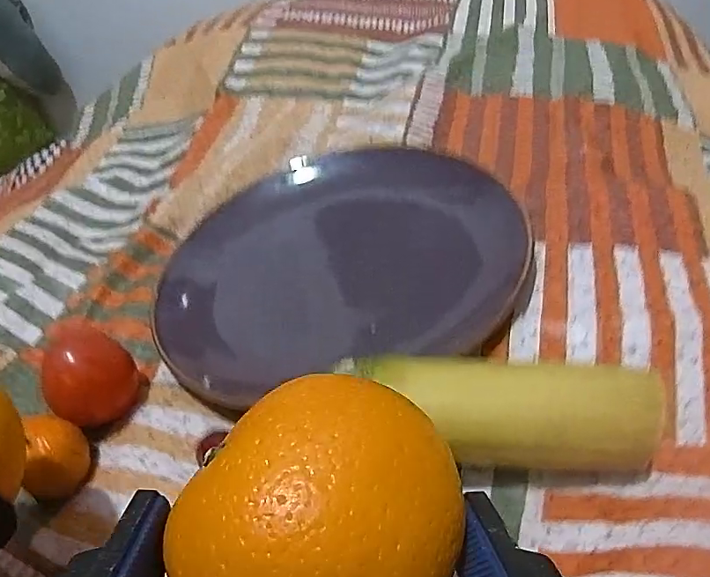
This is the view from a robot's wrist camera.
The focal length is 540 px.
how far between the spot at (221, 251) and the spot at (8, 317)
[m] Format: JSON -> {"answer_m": 0.152}
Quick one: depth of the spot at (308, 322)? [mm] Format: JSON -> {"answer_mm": 258}
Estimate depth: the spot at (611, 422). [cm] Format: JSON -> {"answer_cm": 15.6}
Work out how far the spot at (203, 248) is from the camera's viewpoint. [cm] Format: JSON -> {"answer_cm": 30.9}
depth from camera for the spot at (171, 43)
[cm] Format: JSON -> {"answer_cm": 55.9}
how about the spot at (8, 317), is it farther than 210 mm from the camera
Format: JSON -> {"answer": true}
